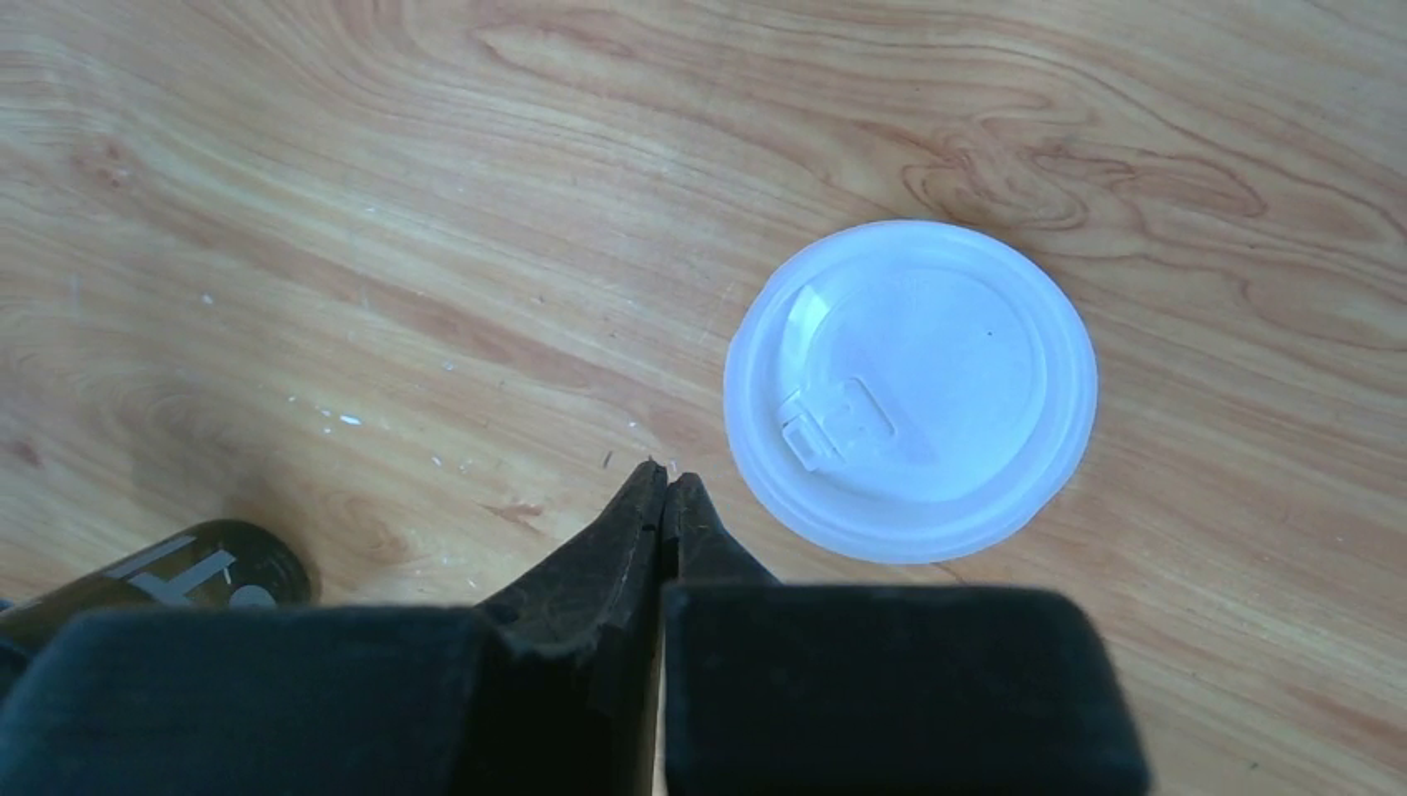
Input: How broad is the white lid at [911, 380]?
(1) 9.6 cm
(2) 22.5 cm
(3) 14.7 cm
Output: (1)
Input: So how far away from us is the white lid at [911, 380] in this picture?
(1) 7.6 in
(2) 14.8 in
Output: (1)
